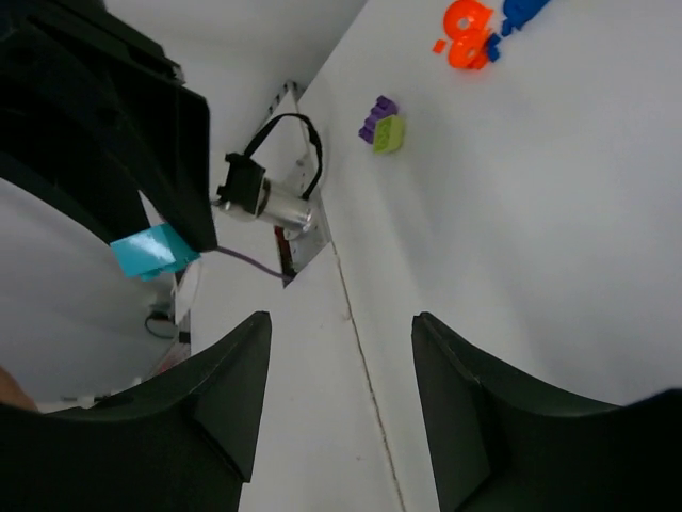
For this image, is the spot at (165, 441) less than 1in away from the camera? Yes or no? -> no
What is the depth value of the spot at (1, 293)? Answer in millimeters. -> ~1167mm
